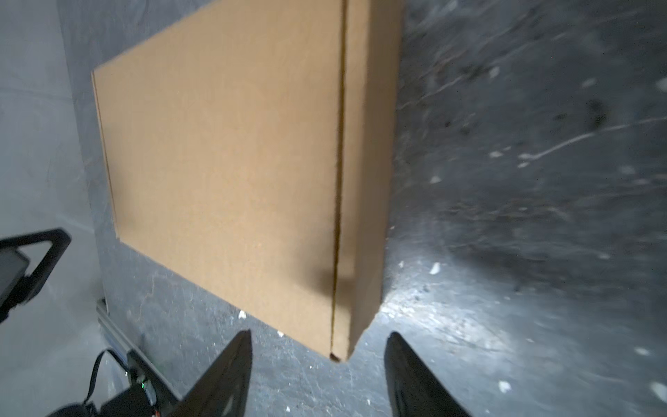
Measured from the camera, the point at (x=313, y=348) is 11.9 cm away.
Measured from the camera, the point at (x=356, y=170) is 9.6 cm away.
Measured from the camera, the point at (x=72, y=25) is 38.5 cm away.
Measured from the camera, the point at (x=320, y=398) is 19.2 cm away.
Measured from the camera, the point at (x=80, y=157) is 52.3 cm away.
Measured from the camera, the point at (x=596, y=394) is 10.0 cm away.
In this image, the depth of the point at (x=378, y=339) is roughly 15.4 cm.
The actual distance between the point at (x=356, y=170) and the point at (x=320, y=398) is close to 18.7 cm.
